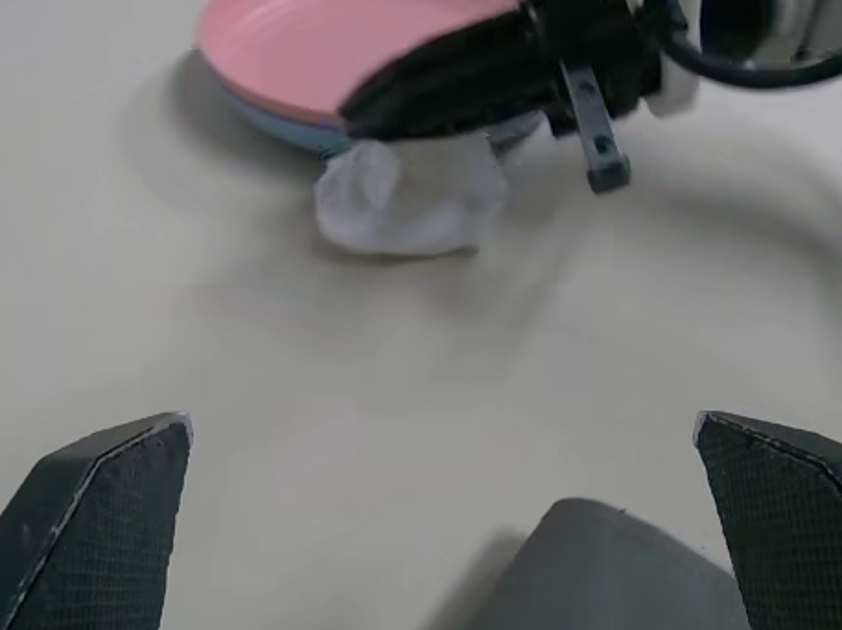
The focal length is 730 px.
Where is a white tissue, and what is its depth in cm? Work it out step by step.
Location: (408, 198)
Edge pixels: (315, 204), (506, 191)
Size in pixels = √((506 - 315)² + (204 - 191)²) = 191 px
True size ≈ 7.7 cm
Distance = focal length × true size / size in pixels = 730 × 7.7 / 191 = 29.4 cm
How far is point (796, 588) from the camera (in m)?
0.08
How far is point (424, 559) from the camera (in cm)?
20.9
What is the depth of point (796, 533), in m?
0.08
